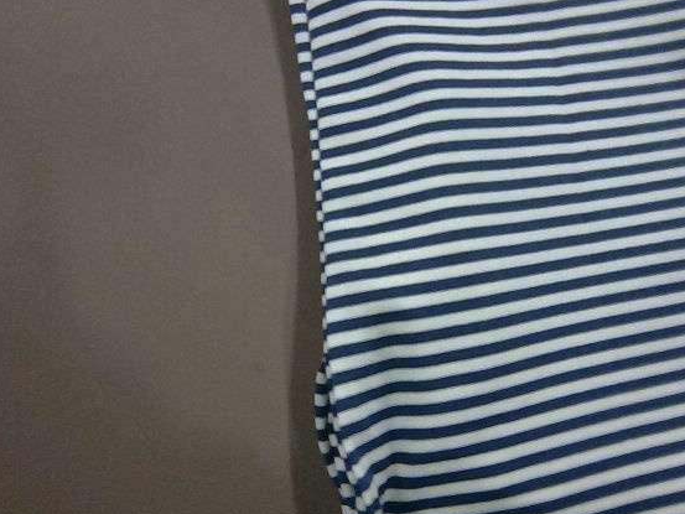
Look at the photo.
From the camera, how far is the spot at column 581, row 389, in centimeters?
About 16.5 centimeters.
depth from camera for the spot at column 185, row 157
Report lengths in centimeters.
About 17.5 centimeters.
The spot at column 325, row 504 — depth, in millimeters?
About 162 millimeters.
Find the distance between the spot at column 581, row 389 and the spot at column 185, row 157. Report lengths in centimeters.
About 13.5 centimeters.
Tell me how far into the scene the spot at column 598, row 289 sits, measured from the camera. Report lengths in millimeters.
About 173 millimeters.
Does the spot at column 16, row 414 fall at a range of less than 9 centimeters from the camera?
No.
